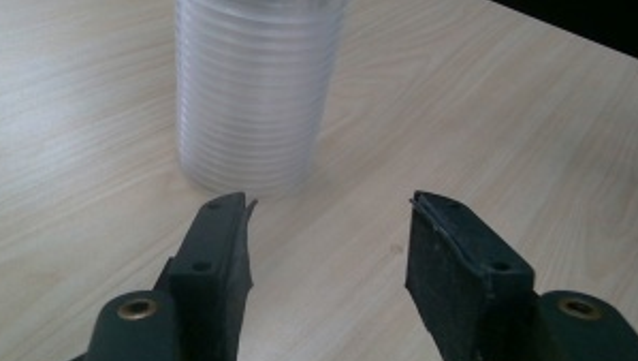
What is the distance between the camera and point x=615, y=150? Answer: 33.3cm
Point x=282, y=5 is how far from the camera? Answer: 16.6cm
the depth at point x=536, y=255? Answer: 23.9cm
